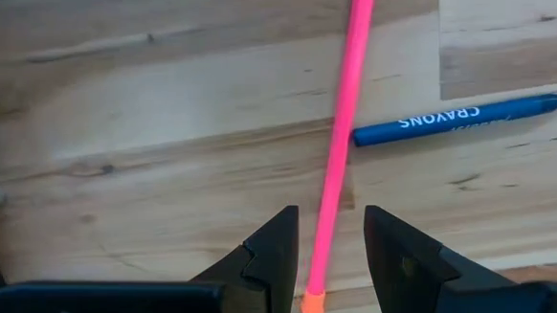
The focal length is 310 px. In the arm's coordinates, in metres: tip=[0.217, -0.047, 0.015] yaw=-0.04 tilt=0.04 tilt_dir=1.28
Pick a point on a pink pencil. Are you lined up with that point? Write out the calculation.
Pink pencil: at (332, 197)
Where the gripper would land: (331, 190)
Gap right in the image: about 0.001 m
Gap up in the image: about -0.004 m
Image right, in the arm's axes = (cos(yaw), sin(yaw)) = (cos(-0.04), sin(-0.04)) = (0.999, -0.040)
Image up, in the arm's axes = (-sin(yaw), cos(yaw)) = (0.040, 0.999)
Move = gap right * image right + gap up * image up = 0.001 * (0.999, -0.040) + (-0.004) * (0.040, 0.999) = (0.001, -0.004) m
New position = tip + move = (0.217, -0.047) + (0.001, -0.004) = (0.218, -0.051) m
Distance to move = sqrt(0.001^2 + (-0.004)^2) = 0.004 m
Lined up (within 0.02 m)? 0.004 < 0.02, so yes
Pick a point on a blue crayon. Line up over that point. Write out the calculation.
Blue crayon: at (464, 118)
Where the gripper would land: (331, 190)
Gap right in the image: about 0.053 m
Gap up in the image: about 0.032 m
Image right, in the arm's axes = (cos(yaw), sin(yaw)) = (cos(-0.04), sin(-0.04)) = (0.999, -0.040)
Image up, in the arm's axes = (-sin(yaw), cos(yaw)) = (0.040, 0.999)
Move = gap right * image right + gap up * image up = 0.053 * (0.999, -0.040) + 0.032 * (0.040, 0.999) = (0.054, 0.030) m
New position = tip + move = (0.217, -0.047) + (0.054, 0.030) = (0.271, -0.017) m
Distance to move = sqrt(0.054^2 + 0.030^2) = 0.062 m
Lined up already (within 0.02 m)? 0.062 >= 0.02, so no
